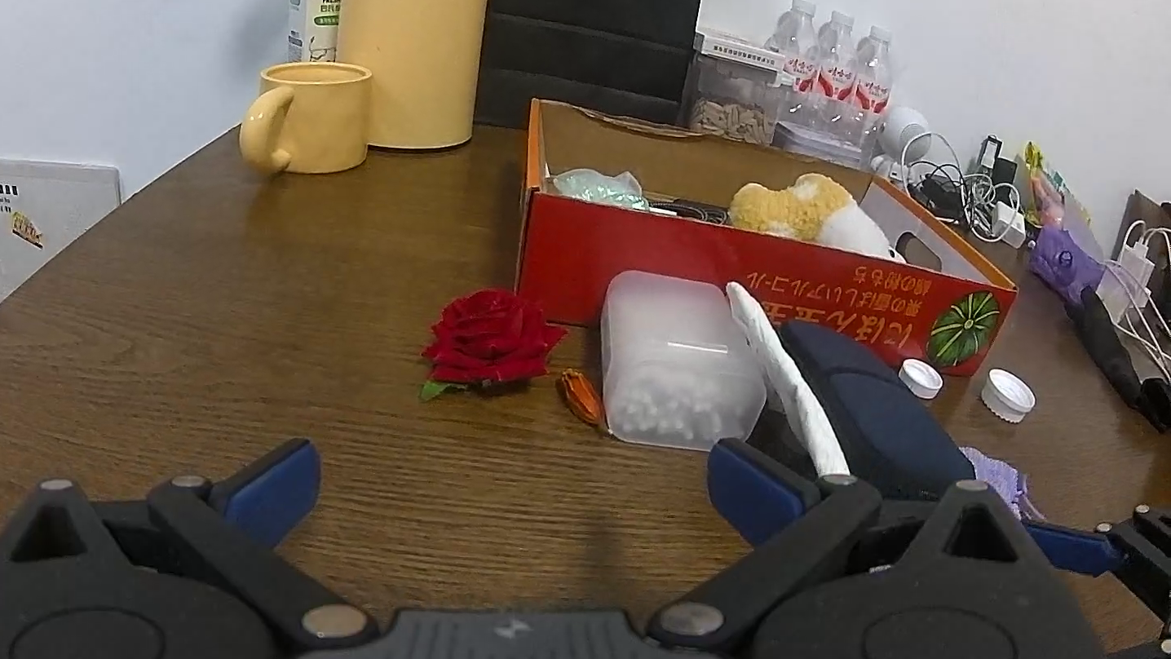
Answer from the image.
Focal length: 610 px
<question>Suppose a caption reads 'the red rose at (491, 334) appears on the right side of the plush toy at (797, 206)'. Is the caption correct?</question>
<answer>no</answer>
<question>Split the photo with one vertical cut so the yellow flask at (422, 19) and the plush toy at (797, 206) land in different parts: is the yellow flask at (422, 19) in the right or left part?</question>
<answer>left</answer>
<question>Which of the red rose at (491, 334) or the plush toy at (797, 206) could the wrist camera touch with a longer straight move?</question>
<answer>the plush toy</answer>
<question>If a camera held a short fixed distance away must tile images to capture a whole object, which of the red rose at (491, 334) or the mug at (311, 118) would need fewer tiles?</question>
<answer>the red rose</answer>
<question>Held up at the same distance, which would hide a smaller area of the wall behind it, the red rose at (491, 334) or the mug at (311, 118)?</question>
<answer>the red rose</answer>
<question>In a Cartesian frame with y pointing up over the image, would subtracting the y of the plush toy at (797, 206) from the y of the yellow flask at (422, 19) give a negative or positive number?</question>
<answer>positive</answer>
